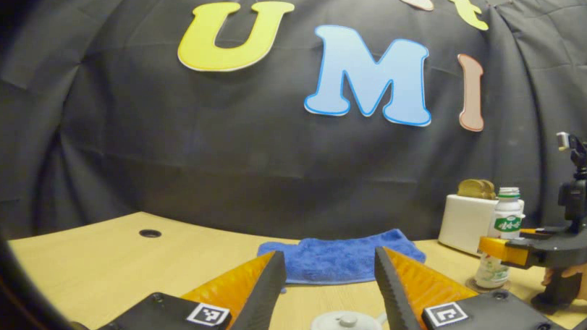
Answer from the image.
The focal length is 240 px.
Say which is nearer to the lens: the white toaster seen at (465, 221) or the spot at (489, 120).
the white toaster seen at (465, 221)
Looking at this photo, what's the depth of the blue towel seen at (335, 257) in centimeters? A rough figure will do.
around 43 cm
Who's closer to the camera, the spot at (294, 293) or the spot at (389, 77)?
the spot at (294, 293)
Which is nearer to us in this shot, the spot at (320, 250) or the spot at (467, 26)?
the spot at (320, 250)
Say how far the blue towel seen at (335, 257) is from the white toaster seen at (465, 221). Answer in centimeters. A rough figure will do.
around 36 cm
